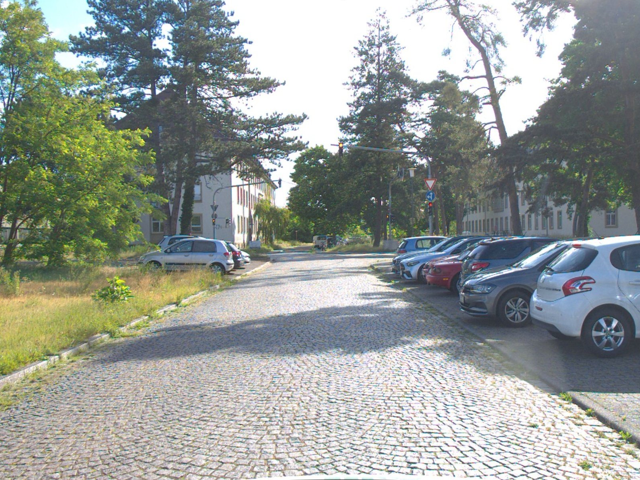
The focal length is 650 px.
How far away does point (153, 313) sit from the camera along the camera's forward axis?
13512 mm

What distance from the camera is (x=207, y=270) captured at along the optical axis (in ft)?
77.4

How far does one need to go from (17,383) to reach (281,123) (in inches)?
1566

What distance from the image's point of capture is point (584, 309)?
8.11 meters

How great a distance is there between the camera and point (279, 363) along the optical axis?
7923 millimetres

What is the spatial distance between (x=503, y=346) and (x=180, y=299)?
8.83 metres

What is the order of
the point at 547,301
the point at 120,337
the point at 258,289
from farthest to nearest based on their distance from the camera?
the point at 258,289
the point at 120,337
the point at 547,301

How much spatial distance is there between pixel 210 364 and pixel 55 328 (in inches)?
148

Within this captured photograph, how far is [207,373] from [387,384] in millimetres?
2131

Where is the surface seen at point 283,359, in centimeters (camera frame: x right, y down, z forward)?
(-46, 144, 820)

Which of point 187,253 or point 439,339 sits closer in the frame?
point 439,339

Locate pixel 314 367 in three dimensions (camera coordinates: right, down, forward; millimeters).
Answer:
(-68, 1435, 7631)

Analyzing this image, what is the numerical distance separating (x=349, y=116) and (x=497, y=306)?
6123 cm

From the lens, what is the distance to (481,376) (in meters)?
7.24

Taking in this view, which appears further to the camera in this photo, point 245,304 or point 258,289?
point 258,289

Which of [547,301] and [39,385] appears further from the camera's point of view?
[547,301]

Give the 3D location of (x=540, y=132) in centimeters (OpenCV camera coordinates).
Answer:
(915, -425, 2653)

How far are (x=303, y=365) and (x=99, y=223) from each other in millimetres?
17486

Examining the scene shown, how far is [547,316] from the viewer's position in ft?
28.7

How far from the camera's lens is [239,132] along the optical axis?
44.4 metres

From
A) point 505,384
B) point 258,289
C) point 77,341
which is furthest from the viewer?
point 258,289

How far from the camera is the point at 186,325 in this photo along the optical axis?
1200cm

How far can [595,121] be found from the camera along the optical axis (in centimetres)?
2608
